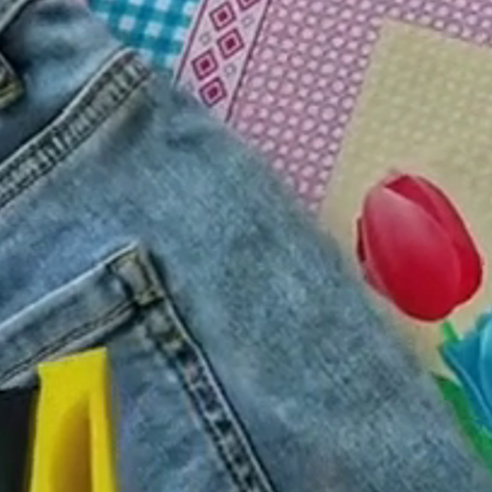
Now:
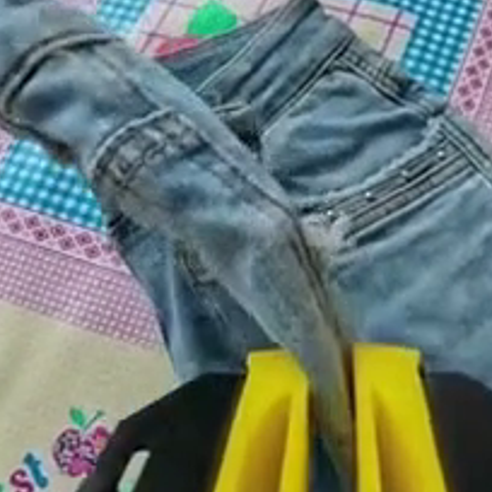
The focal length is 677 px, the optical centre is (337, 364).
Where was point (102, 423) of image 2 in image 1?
out of view
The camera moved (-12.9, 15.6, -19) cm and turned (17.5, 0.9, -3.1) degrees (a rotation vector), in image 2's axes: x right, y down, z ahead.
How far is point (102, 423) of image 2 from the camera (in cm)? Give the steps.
Same point in image 1: out of view, so can't triangulate
Estimated depth ≈ 36.6 cm
